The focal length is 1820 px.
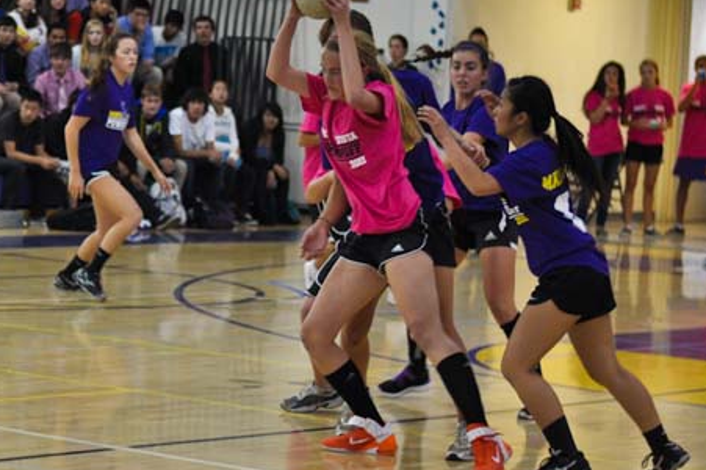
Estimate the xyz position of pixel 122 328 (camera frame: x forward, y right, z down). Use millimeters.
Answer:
(11217, -1426, 577)

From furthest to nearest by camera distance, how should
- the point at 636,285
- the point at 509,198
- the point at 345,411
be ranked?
the point at 636,285 > the point at 345,411 > the point at 509,198

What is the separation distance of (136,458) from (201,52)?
1533 cm

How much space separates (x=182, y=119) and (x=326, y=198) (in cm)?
1210

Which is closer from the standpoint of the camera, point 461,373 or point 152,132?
point 461,373

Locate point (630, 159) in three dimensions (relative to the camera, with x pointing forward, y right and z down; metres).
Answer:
(23.20, 3.53, -0.97)

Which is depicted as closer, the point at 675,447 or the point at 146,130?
the point at 675,447

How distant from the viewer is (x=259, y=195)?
21.5 meters

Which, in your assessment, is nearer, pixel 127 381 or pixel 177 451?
pixel 177 451

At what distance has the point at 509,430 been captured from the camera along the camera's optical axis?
8.34 m

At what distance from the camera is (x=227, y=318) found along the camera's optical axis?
12.0m

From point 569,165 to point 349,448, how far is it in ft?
4.97

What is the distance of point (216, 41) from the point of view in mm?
23968

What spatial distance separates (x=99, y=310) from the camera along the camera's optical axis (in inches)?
474

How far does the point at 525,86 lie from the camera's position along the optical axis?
718 cm

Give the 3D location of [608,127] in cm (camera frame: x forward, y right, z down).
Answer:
(2253, 315, -132)

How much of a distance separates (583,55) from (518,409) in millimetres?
16830

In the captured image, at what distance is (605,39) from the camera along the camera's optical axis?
84.1 ft

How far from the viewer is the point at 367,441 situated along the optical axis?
7572 mm

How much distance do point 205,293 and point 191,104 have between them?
7.49 meters

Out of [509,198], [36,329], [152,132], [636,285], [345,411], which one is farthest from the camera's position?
[152,132]

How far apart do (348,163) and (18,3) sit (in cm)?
1447

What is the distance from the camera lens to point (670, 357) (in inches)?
439
